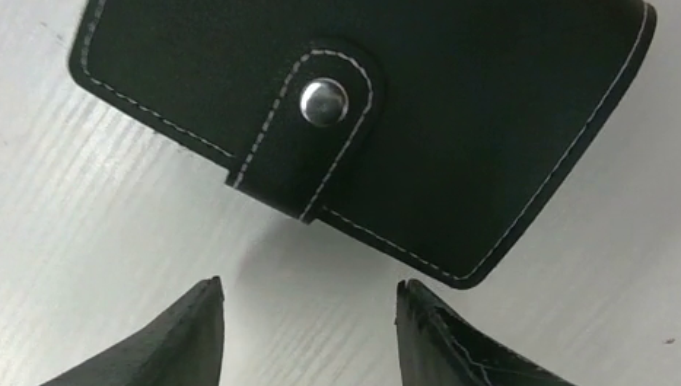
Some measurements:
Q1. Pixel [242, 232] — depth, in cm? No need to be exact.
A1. Estimated at 16 cm.

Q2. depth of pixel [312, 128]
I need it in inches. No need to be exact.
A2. The camera is 5 in from pixel [312, 128].

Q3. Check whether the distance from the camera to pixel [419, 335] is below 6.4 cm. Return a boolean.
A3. false

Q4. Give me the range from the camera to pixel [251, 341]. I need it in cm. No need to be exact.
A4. Estimated at 17 cm.

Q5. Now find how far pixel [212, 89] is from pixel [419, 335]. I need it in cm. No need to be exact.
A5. They're about 6 cm apart.

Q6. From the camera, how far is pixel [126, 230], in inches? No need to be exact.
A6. It's about 6 in away.

